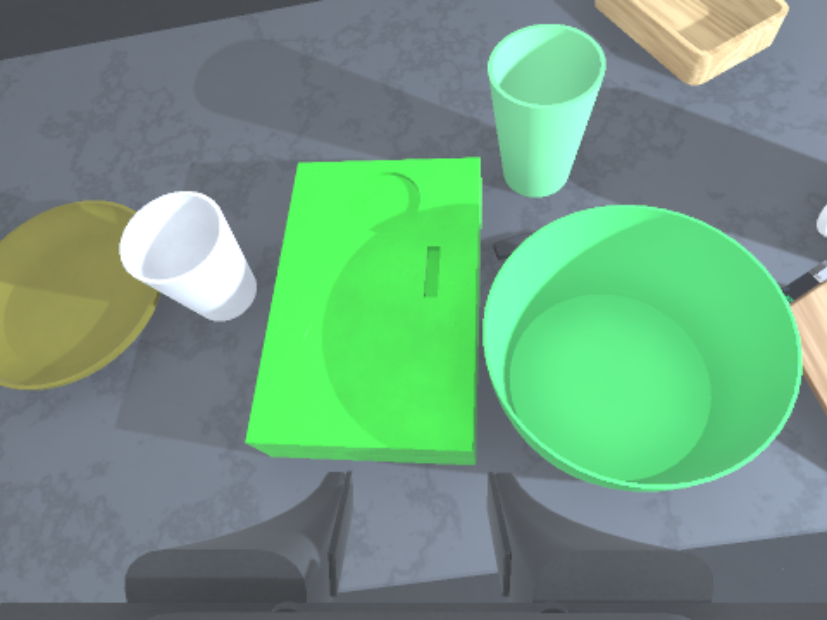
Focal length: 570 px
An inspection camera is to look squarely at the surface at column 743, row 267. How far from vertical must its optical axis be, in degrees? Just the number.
86
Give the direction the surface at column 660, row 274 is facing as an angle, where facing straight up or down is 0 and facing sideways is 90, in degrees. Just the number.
78
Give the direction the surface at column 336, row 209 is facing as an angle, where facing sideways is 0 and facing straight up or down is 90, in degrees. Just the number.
90
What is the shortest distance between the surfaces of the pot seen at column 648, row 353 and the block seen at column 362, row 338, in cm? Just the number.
1.0
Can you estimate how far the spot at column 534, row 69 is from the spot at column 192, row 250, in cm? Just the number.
29.1
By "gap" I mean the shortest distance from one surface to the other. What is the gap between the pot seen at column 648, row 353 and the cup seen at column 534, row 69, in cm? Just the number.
6.7
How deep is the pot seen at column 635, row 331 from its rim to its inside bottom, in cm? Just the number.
8.8
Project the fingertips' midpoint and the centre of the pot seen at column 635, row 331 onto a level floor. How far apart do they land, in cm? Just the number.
14.2
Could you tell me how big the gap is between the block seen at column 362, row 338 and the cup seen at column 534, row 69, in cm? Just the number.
1.8
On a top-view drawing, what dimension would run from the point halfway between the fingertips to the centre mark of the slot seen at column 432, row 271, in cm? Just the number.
17.3
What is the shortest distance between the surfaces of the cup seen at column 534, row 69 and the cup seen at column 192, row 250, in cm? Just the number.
19.8
